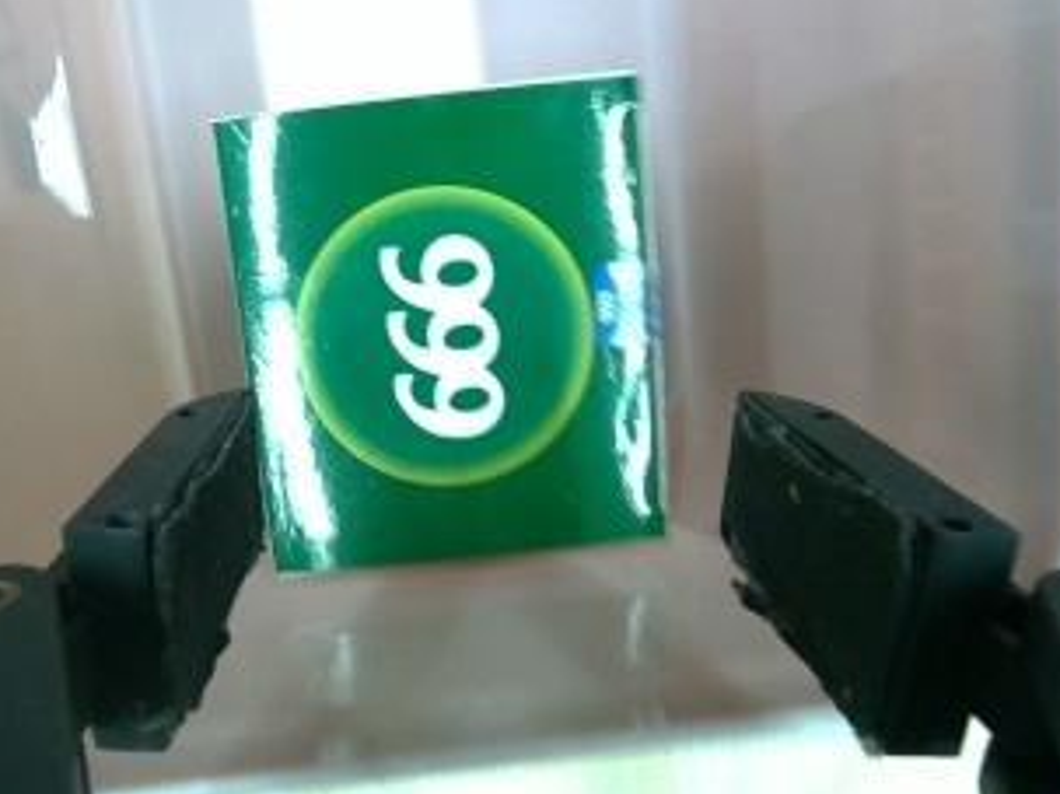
**Question:** What depth would a depth sensor at the camera report for the green packet? Answer in cm.
**Answer:** I'd estimate 13.5 cm.

**Question:** What's the green packet's width? Answer in cm.
**Answer:** Probably around 7.4 cm.

